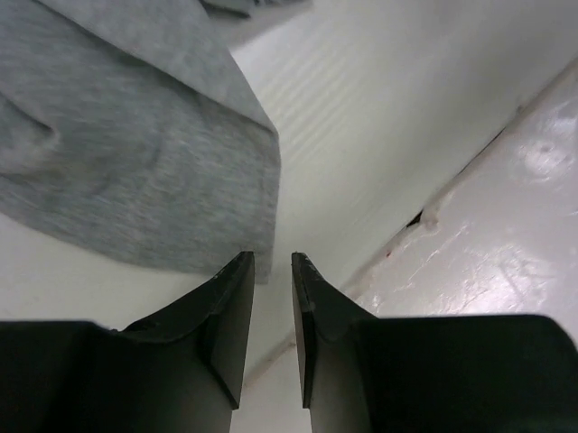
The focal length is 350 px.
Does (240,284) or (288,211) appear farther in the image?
(288,211)

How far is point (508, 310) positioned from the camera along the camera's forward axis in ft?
0.675

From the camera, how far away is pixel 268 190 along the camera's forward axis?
0.168 meters

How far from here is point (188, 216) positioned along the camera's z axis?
16.0 centimetres

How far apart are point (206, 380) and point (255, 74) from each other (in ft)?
0.438

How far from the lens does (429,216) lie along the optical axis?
18.7 cm

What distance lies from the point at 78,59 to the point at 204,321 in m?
0.121

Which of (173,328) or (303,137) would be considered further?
(303,137)

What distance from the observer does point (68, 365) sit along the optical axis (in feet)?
0.110

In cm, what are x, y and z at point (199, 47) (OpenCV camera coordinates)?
(-3.3, -6.9, 13.8)

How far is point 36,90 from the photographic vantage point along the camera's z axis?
0.128m

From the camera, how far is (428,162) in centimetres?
18.3

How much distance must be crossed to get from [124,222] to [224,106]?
0.225 feet

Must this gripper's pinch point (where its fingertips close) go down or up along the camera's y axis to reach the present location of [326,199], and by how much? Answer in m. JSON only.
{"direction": "up", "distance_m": 0.027}

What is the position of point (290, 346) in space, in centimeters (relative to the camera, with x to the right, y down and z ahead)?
(0.4, 6.7, 18.8)

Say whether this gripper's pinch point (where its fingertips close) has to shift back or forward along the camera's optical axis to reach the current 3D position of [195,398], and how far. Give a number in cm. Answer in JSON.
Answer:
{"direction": "back", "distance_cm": 8.3}

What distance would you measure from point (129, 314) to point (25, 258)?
0.172 ft

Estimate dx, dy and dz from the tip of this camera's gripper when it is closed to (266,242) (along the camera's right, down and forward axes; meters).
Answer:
(-0.003, -0.006, 0.023)

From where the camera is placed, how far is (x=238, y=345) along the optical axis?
12.1 centimetres

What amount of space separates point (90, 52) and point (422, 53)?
149 millimetres

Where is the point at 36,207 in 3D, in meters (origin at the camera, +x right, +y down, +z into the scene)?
(-0.109, -0.006, 0.155)

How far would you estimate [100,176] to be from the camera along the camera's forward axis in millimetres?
152

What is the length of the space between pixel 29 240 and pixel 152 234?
0.179ft

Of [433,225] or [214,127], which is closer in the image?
[214,127]

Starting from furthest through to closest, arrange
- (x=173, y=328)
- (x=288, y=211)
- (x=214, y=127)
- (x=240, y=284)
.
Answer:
(x=288, y=211), (x=214, y=127), (x=240, y=284), (x=173, y=328)

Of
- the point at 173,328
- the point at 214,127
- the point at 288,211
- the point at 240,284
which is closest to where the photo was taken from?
the point at 173,328

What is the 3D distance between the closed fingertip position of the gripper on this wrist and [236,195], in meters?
0.036
